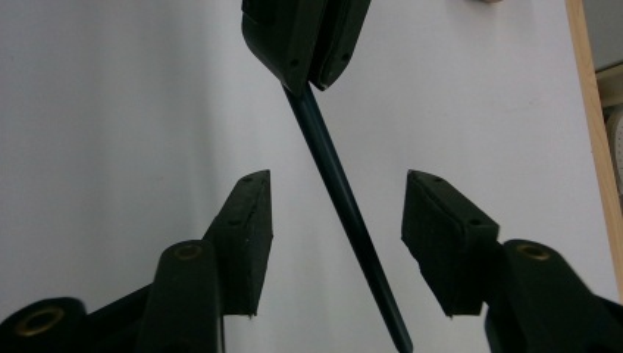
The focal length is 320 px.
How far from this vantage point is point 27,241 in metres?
0.133

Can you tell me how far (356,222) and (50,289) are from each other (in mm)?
134

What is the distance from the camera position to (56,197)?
0.455 ft

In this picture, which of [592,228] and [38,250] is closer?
[38,250]

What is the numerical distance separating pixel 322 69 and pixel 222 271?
0.196 ft

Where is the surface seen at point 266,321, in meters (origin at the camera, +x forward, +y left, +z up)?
(0.170, 0.024, -0.078)

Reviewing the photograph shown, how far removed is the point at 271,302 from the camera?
0.565 ft

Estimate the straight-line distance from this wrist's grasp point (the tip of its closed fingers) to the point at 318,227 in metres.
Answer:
0.082

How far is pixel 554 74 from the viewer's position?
0.332 meters

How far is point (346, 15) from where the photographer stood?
0.264 feet

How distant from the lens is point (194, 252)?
0.215 feet

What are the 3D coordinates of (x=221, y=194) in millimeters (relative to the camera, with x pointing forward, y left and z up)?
(169, 48, -10)

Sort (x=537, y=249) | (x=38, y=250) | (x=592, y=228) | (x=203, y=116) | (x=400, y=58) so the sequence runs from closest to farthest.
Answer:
(x=537, y=249), (x=38, y=250), (x=203, y=116), (x=400, y=58), (x=592, y=228)

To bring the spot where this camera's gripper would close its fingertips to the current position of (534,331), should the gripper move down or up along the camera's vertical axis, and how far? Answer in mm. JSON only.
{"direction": "down", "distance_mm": 18}

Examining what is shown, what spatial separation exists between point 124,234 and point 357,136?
0.145m

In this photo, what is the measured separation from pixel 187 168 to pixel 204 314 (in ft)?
0.410

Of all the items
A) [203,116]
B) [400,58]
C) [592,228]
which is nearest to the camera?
[203,116]

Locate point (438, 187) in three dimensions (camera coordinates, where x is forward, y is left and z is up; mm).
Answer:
(86, -35, -3)

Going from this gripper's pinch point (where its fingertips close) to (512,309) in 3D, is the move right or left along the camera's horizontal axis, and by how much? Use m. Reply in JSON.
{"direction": "right", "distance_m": 0.028}

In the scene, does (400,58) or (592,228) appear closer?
(400,58)

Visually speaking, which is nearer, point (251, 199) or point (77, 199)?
point (251, 199)

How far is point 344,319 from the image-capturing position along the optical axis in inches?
7.47

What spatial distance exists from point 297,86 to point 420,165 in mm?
168

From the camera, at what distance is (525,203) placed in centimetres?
28.1

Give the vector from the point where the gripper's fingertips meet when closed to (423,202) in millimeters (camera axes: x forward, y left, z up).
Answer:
(-27, -22, 0)

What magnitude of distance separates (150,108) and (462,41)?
25.4 cm

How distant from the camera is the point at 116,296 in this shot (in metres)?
0.143
